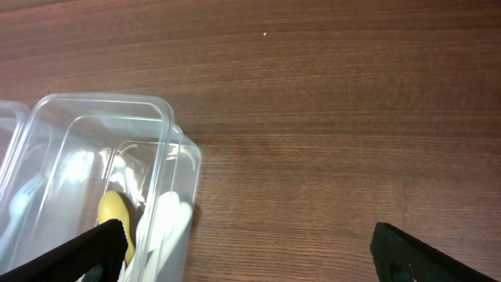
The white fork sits 218 millimeters from the gripper's fingertips.
